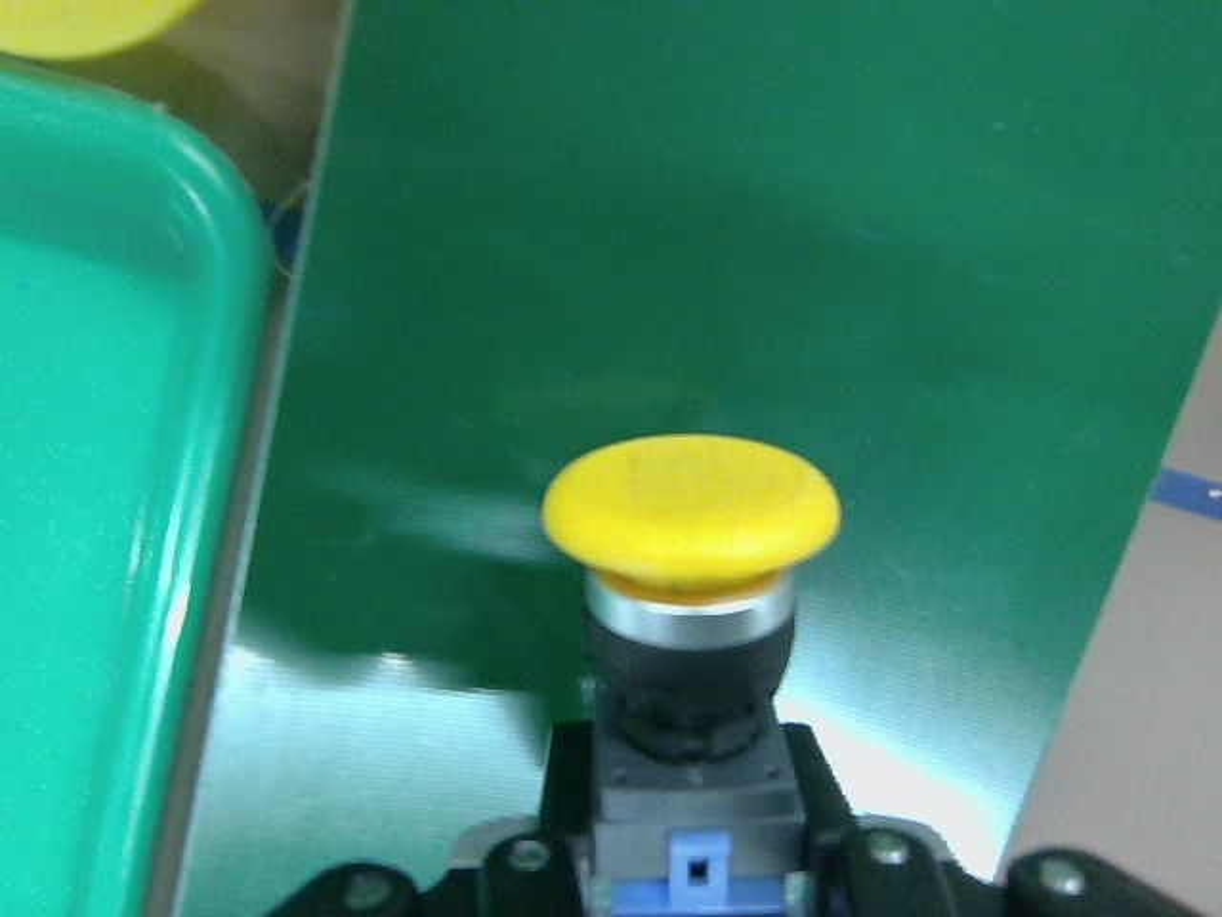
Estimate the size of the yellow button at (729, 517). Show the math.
Actual size ~ 4.1 cm
Opposite edges: (545, 517), (839, 517)
Size in the image = 839 - 545 = 294 px
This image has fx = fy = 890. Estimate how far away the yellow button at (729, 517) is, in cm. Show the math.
Depth = focal length * actual size / size in the image = 890 * 4.1 / 294 = 12.4 cm
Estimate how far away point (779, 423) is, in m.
0.145
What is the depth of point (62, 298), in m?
0.186
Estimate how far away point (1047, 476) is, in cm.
15.3
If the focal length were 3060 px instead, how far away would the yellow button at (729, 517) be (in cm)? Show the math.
Depth = focal length * actual size / size in the image = 3060 * 4.1 / 294 = 42.7 cm
